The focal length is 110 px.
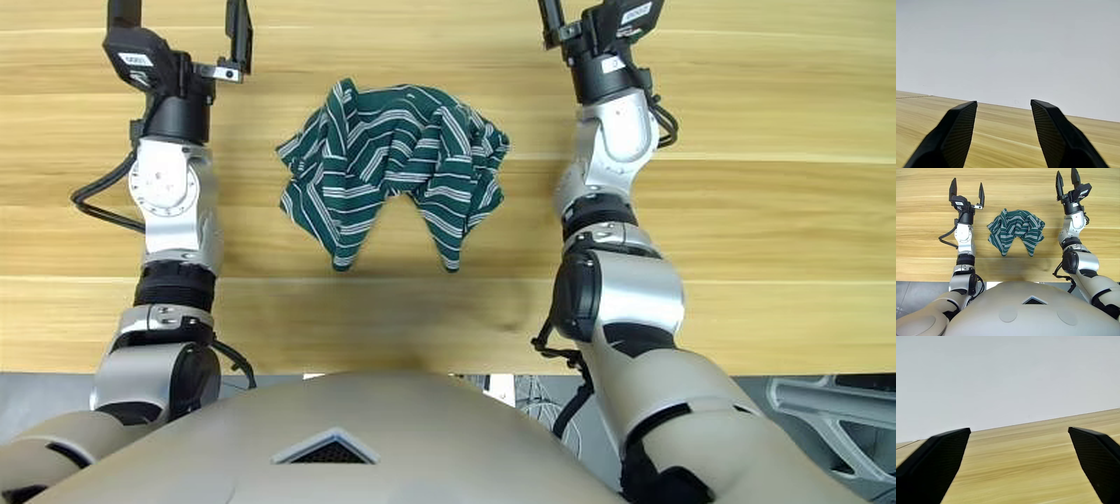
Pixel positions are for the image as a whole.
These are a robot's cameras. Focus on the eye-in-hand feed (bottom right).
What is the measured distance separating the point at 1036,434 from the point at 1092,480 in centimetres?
43.6

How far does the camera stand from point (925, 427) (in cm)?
58.9

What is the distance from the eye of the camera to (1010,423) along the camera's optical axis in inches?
24.69

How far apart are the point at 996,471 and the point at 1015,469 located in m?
0.051

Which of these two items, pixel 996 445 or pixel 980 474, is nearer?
pixel 980 474

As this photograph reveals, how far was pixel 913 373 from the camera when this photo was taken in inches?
20.19

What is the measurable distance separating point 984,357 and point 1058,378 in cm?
40.1

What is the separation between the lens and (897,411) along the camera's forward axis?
558 mm

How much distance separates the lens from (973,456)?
38.3 cm

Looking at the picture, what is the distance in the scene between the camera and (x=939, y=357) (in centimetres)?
50.3

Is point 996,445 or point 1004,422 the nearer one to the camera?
point 996,445

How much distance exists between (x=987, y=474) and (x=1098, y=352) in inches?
32.08

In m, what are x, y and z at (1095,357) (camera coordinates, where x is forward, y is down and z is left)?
(0.575, -0.380, -0.469)

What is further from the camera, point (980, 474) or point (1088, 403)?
point (1088, 403)

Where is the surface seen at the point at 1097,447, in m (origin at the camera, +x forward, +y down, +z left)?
(0.061, 0.012, -0.050)

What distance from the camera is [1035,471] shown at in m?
0.263

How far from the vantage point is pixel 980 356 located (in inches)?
20.39
